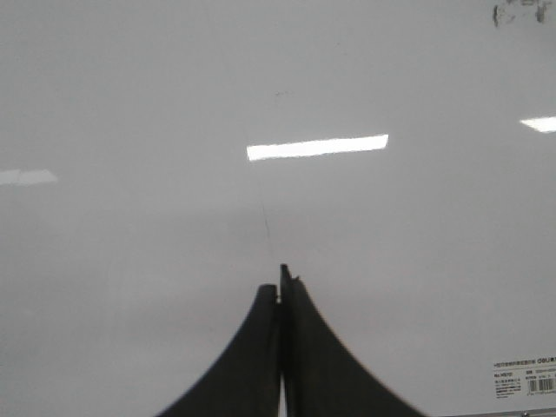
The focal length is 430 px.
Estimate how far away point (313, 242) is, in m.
0.317
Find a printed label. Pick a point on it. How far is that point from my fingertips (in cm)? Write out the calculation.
Where the fingertips would meet: pixel (286, 315), depth ≈ 11.7 cm
Printed label: pixel (521, 379), depth ≈ 31.9 cm
Ahead = object depth − fingertip depth = 31.9 − 11.7 = 20.2 cm
Right of the fingertips ≈ 17.9 cm
Down from the fingertips ≈ 10.2 cm
Distance = √(ahead² + right² + down²) = √(20.2² + 17.9² + 10.2²) = 28.9 cm
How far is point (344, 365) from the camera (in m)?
0.075
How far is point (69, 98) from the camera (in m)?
0.315
